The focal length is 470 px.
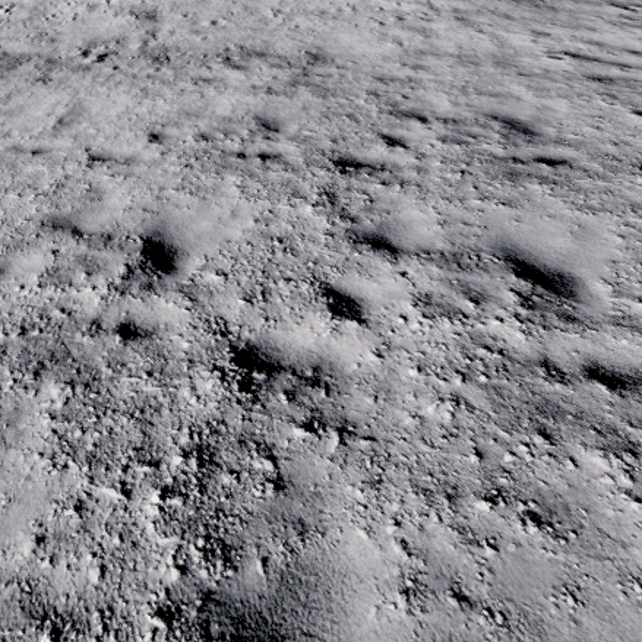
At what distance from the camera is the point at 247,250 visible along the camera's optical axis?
5.39 metres

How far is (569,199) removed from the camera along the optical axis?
5.68m

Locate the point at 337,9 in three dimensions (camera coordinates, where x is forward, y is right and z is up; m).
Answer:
(14.93, 0.53, 9.41)

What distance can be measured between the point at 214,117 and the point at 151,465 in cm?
749

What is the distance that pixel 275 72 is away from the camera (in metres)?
10.9

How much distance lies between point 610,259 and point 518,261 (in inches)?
35.1

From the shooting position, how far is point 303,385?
3726 mm

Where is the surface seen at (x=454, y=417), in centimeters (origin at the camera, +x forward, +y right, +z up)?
(334, 97, -71)

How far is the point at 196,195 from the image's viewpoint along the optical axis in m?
6.60

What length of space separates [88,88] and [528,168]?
9734 millimetres

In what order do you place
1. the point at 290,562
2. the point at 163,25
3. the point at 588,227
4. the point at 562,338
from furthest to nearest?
the point at 163,25 > the point at 588,227 > the point at 562,338 > the point at 290,562

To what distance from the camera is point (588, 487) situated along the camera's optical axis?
2803 mm

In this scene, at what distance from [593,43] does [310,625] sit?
1327cm

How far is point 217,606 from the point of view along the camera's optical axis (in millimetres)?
2446

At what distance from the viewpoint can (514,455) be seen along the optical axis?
304 centimetres

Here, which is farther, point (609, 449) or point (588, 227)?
point (588, 227)

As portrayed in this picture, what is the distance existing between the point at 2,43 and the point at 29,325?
14580 mm

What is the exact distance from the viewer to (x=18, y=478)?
3220mm

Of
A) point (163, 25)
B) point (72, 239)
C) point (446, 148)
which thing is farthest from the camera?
point (163, 25)

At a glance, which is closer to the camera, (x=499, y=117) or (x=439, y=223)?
(x=439, y=223)

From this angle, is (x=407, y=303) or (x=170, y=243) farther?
(x=170, y=243)

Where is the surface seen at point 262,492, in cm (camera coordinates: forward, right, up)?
(298, -37, -112)

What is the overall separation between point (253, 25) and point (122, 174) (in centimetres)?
932
